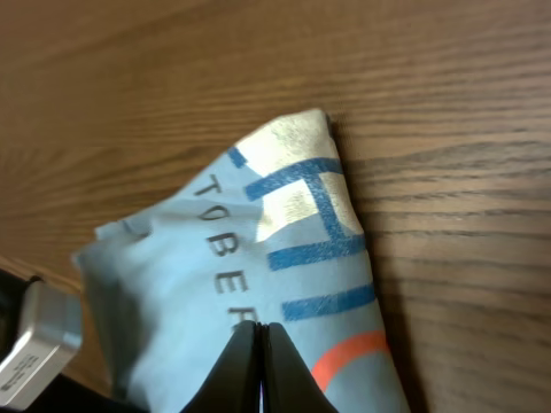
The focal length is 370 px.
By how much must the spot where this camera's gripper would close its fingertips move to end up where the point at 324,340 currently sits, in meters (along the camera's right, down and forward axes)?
(0.023, 0.019, 0.056)

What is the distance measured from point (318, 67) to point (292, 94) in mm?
20

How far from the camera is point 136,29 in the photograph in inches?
10.94

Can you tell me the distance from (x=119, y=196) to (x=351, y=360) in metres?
0.217

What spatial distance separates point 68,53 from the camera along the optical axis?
1.089ft

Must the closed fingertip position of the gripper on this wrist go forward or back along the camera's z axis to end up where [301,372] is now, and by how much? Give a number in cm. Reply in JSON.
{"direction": "back", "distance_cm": 2.9}

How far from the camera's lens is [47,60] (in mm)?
354

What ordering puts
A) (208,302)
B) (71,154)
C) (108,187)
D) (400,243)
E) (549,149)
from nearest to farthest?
1. (549,149)
2. (400,243)
3. (208,302)
4. (108,187)
5. (71,154)

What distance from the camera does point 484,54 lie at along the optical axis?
154mm

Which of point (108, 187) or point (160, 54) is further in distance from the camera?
point (108, 187)

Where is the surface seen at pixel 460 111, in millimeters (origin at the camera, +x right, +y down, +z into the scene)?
(78, -40, 159)

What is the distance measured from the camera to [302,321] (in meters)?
0.155

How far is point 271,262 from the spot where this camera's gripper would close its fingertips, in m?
0.075

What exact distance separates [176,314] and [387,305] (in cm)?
11.3

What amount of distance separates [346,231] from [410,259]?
1.34 inches

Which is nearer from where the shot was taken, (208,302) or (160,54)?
(208,302)

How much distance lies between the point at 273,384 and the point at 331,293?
0.095 meters

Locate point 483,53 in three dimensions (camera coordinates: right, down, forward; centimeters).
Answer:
(8.5, -6.3, 15.4)

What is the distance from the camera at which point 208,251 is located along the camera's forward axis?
0.192 metres

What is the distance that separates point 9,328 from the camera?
0.491 ft

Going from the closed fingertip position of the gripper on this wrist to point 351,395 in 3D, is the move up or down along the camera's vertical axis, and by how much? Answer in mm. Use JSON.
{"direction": "down", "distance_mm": 38}

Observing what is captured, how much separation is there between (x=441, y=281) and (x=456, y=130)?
0.065 m

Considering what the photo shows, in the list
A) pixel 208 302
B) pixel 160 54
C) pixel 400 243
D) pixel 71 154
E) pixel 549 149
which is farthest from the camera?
pixel 71 154

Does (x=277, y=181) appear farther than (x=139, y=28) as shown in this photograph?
No

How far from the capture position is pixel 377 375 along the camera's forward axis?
148 mm

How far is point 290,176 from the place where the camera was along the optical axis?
0.171 m

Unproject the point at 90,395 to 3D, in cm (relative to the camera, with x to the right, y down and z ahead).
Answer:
(-10.8, 11.0, 21.1)
